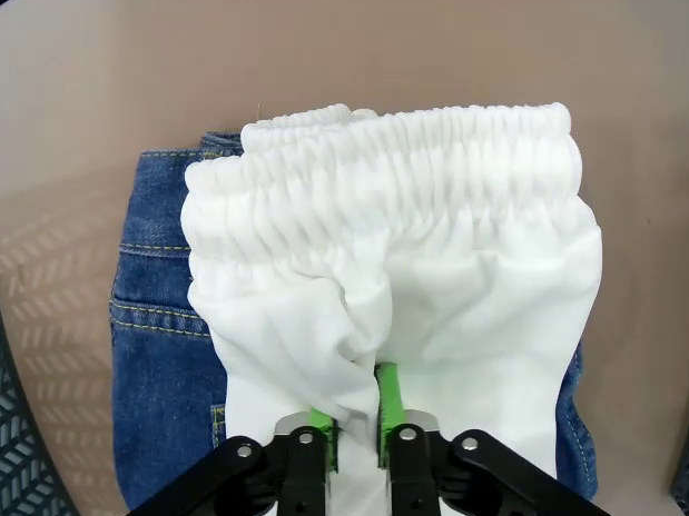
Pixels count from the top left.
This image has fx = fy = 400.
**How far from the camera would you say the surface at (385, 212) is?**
about 4.5 inches

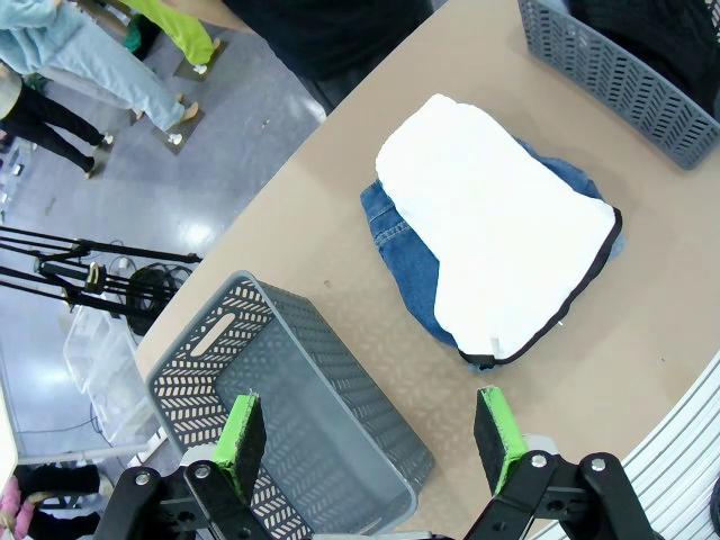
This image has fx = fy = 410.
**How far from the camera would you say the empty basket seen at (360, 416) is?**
about 14.8 inches

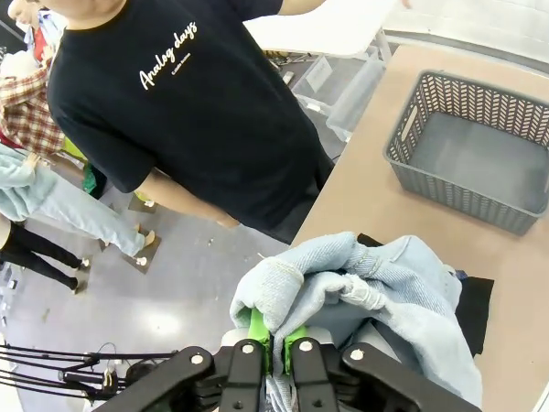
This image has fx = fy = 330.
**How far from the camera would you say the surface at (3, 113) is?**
about 55.5 inches

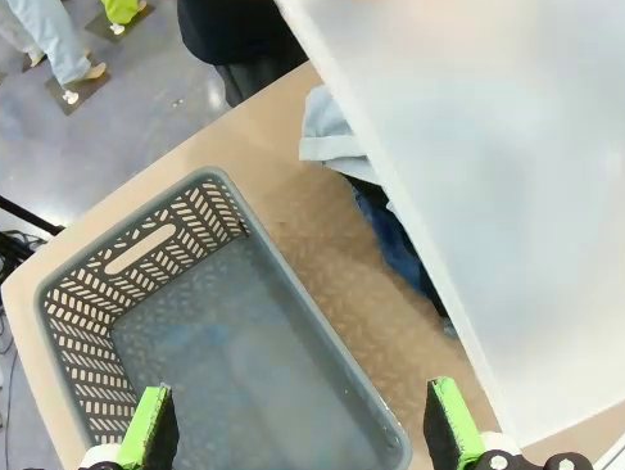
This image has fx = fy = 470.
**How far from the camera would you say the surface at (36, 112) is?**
about 78.7 inches

